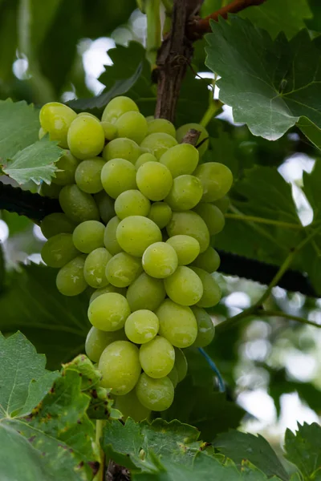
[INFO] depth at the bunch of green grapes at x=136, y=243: 19.1 inches
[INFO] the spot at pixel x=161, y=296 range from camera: 19.3 inches
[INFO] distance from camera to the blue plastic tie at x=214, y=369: 24.8 inches
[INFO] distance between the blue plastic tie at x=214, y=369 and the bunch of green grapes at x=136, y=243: 7.0 inches
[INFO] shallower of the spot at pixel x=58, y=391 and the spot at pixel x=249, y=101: The spot at pixel x=58, y=391
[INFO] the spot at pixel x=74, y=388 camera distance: 16.4 inches
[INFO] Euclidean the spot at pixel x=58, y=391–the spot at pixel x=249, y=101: 8.4 inches
